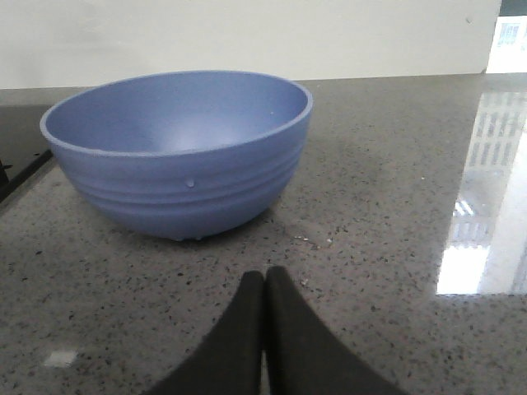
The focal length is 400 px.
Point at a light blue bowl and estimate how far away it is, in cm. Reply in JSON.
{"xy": [182, 155], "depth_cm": 17.0}
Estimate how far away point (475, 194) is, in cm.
27.9
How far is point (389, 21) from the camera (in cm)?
51.4
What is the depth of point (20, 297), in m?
0.206
